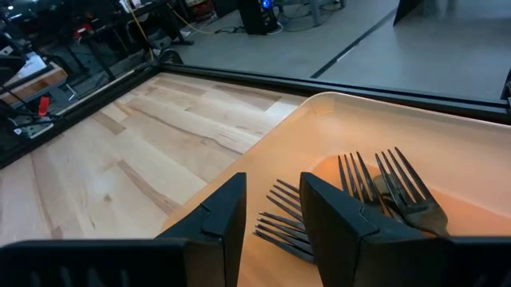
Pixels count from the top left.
[request] How far must I push the gripper forward so the fingertips line up with the dark fork at (423, 214)? Use cm. Digits only.
[reply] 5.7
[request] Can you confirm the dark fork at (423, 214) lies to the right of the end effector? Reply YES or NO.
[reply] YES
[request] Which one, up or down in the camera frame, makes the tool point straight at the dark fork at (423, 214)?
[reply] down
